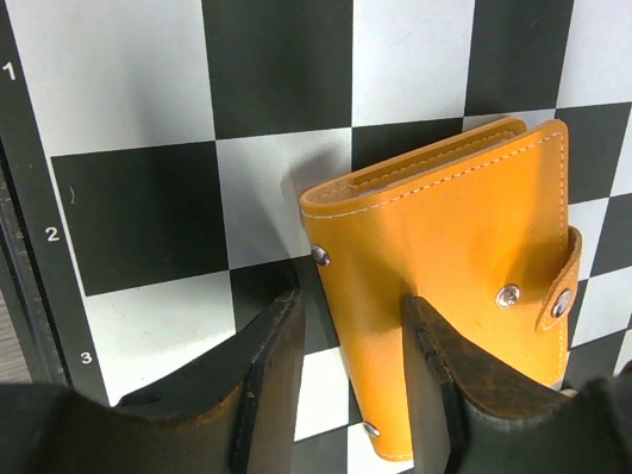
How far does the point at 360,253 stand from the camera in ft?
0.440

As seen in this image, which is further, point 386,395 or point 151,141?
point 386,395

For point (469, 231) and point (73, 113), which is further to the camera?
point (469, 231)

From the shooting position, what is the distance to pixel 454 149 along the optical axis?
0.145 meters

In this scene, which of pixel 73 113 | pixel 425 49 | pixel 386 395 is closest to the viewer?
pixel 73 113

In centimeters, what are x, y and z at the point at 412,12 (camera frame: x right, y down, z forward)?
(2.5, -5.7, 12.9)

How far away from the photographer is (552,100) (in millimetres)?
155

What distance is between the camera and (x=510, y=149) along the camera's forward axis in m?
0.134

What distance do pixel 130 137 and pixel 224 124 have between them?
2.1cm

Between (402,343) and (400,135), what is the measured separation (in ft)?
0.189

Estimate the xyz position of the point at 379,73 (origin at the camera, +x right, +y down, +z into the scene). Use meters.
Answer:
(0.017, -0.042, 0.132)

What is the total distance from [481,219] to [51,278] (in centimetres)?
11.0

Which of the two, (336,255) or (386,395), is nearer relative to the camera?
(336,255)

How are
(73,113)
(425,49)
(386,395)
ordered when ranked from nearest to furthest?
(73,113)
(425,49)
(386,395)

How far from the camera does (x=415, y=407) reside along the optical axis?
10.9 cm

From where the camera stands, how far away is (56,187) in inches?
4.63

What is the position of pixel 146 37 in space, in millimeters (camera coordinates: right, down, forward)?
(-35, -42, 111)

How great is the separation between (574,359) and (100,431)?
0.738 ft

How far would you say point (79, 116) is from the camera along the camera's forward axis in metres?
0.113

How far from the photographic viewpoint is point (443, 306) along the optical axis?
0.150 metres

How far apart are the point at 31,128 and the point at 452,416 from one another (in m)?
0.100

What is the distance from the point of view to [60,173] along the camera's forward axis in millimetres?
117

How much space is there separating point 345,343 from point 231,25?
91 millimetres
